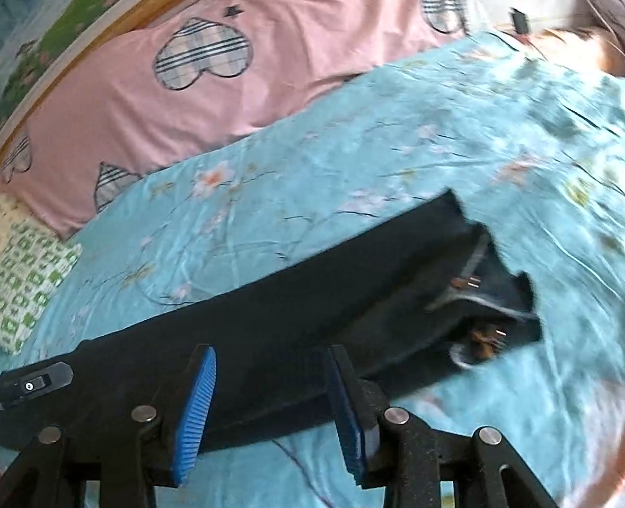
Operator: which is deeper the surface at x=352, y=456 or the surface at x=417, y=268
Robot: The surface at x=417, y=268.
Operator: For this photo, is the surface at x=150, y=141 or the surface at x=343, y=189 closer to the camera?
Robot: The surface at x=343, y=189.
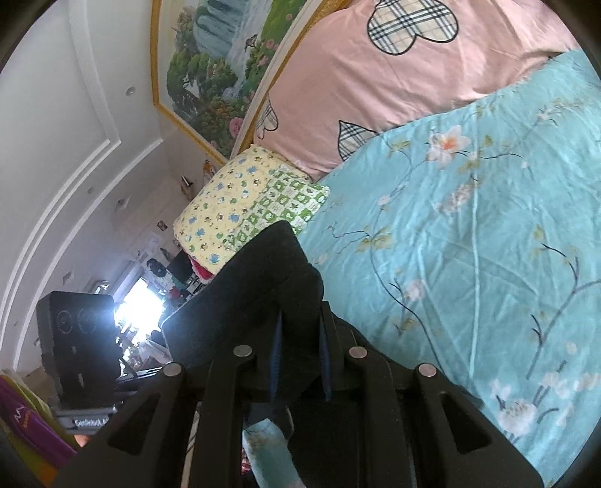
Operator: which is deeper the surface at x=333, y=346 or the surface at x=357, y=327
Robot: The surface at x=357, y=327.
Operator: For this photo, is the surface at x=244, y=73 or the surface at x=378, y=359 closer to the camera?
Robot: The surface at x=378, y=359.
